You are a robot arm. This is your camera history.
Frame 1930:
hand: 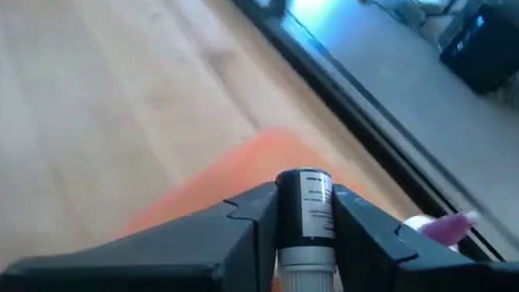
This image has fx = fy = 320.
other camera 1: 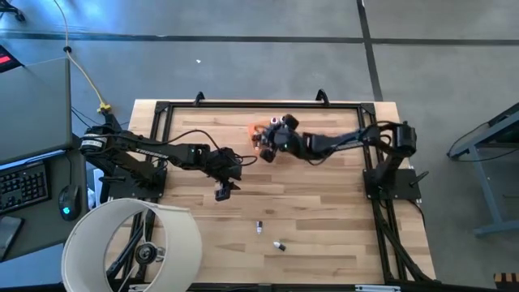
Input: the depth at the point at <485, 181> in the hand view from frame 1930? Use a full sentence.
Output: The depth at the point at <485, 181> in the hand view from frame 1930 is 1.62m.
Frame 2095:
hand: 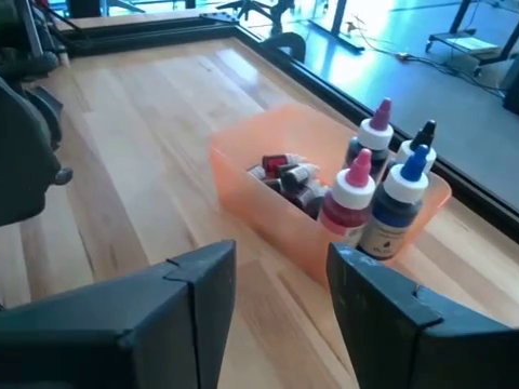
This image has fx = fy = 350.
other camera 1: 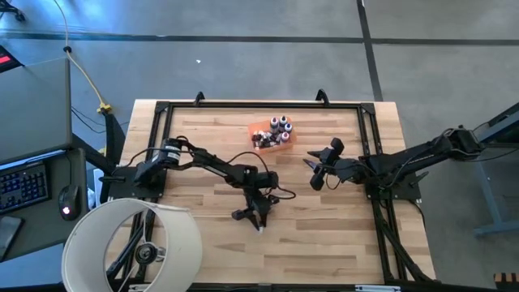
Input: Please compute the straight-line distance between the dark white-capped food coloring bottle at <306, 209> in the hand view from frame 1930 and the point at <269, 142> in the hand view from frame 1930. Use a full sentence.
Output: distance from the dark white-capped food coloring bottle at <306, 209> in the hand view from frame 1930 to the point at <269, 142> in the hand view from frame 1930 is roughly 0.12m
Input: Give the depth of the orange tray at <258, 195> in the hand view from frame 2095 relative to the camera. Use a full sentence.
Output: The orange tray at <258, 195> in the hand view from frame 2095 appears at a camera distance of 0.28m.
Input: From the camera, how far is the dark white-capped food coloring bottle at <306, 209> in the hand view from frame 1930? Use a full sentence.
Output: The distance from the camera to the dark white-capped food coloring bottle at <306, 209> in the hand view from frame 1930 is 0.09m.
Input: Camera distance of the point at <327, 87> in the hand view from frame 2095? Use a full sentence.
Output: Relative to the camera, the point at <327, 87> in the hand view from frame 2095 sits at a depth of 0.52m.
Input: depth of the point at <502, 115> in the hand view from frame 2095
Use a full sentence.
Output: From the look of it, the point at <502, 115> in the hand view from frame 2095 is 2.29m from the camera.
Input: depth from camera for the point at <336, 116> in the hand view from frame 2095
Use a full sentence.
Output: The estimated depth of the point at <336, 116> in the hand view from frame 2095 from the camera is 0.48m.
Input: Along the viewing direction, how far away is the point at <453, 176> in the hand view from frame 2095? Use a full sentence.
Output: In camera coordinates, the point at <453, 176> in the hand view from frame 2095 has a depth of 0.39m.
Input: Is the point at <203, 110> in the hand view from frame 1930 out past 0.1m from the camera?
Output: yes
